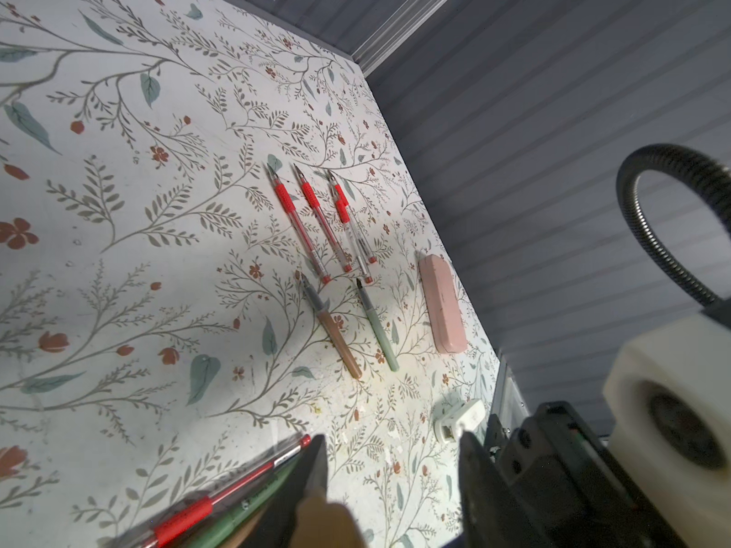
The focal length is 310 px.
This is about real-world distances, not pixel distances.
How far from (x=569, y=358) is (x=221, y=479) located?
74.3cm

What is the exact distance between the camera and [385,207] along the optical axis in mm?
533

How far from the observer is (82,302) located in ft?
0.65

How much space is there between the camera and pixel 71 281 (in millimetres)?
197

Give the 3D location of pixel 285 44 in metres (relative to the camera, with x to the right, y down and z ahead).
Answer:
(-0.116, -0.318, 0.466)

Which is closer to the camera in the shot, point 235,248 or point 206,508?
point 206,508

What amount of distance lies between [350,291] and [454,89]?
51.1cm

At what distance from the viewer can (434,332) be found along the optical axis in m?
0.51

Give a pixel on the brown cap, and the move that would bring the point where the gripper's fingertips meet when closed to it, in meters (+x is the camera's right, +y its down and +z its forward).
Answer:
(328,522), offset (-0.016, -0.002, -0.030)

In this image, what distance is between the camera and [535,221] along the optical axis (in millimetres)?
637

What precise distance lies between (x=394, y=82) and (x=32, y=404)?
748 mm

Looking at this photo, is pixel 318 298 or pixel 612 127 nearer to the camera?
pixel 318 298

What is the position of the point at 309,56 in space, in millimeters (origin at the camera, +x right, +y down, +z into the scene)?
(-88, -329, 507)

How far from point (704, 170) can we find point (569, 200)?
1.988 ft

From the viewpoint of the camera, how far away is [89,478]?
0.17 metres

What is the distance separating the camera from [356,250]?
0.42 m

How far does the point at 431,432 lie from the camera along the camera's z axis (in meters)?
0.42

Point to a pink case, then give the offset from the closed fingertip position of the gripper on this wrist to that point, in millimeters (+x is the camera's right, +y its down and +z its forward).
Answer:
[442, 303], offset (124, -3, 417)

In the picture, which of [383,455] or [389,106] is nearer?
[383,455]
